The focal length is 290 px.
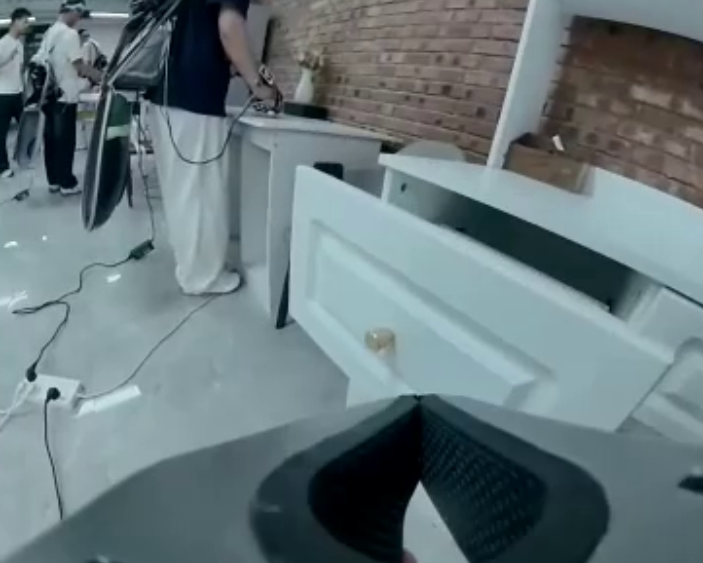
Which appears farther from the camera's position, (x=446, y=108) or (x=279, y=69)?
(x=279, y=69)

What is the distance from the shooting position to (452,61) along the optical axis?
87.5 cm

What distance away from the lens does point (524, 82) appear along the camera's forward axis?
1.716ft

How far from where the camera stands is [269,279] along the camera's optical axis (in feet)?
3.618

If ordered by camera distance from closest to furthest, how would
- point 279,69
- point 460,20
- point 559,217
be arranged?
point 559,217
point 460,20
point 279,69

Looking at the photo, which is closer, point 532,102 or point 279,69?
point 532,102

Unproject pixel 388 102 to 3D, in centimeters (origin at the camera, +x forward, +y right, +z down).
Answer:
(115.8, 14.0, -79.3)

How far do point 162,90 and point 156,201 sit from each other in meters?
1.500

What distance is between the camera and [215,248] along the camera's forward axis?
1.158 m

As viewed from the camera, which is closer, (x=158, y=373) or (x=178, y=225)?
(x=158, y=373)

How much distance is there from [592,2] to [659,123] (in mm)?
373

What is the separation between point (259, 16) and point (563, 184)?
2.346 metres

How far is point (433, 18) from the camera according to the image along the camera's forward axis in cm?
87.2

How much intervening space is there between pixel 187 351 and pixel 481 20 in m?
1.560

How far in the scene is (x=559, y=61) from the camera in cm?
60.0

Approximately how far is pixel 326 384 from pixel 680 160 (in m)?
1.255

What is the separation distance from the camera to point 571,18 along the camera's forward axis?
0.518m

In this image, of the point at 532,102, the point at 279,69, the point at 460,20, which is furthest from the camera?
the point at 279,69

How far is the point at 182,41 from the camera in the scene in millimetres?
706

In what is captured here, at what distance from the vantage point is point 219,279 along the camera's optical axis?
1.261 m

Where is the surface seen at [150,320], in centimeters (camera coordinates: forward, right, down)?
(108.0, -78.1, 15.9)

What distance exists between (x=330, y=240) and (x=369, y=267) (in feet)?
0.219

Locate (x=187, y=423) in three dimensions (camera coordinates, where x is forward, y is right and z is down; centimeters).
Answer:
(77.7, -47.0, 40.1)
